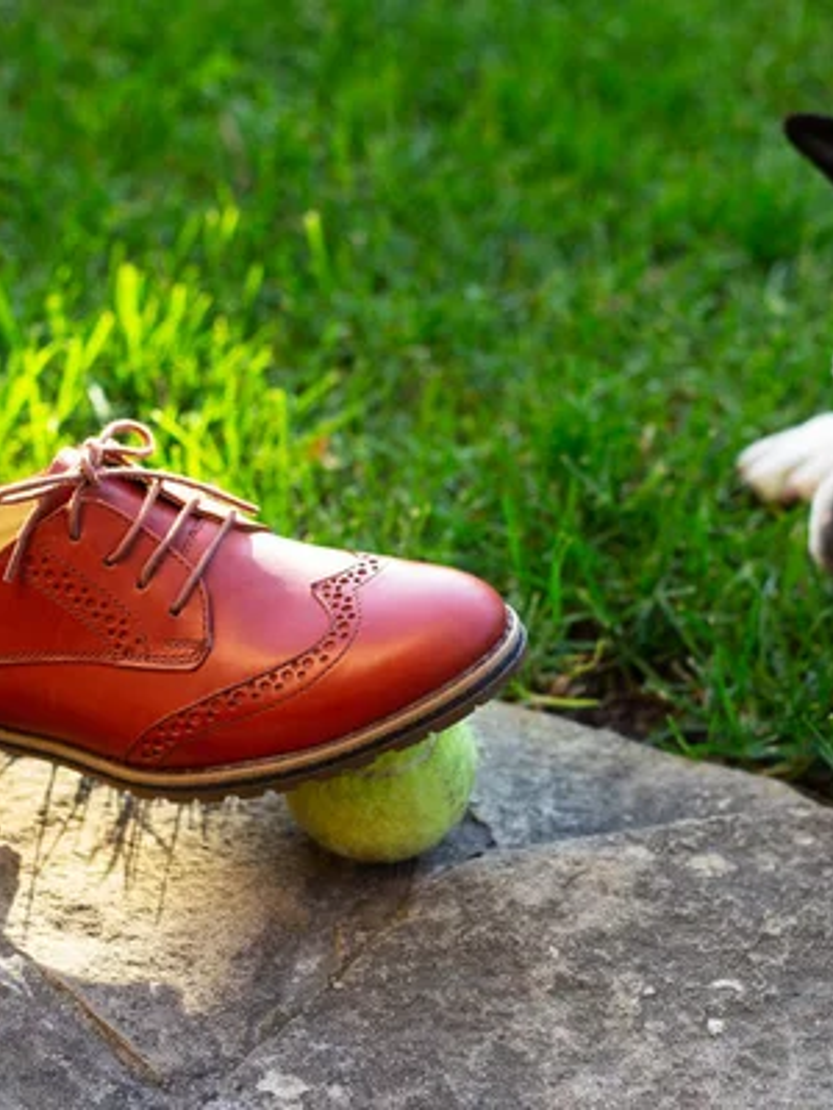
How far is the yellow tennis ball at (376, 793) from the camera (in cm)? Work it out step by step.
Opposite edges: (295, 823), (478, 752)
Real size ≈ 6.6 cm
Size in the image = √((478 - 295)² + (823 - 752)²) = 196 px
Focal length ≈ 3210 px
Depth = focal length · real size / size in the image = 3210 · 6.6 / 196 = 108.1 cm
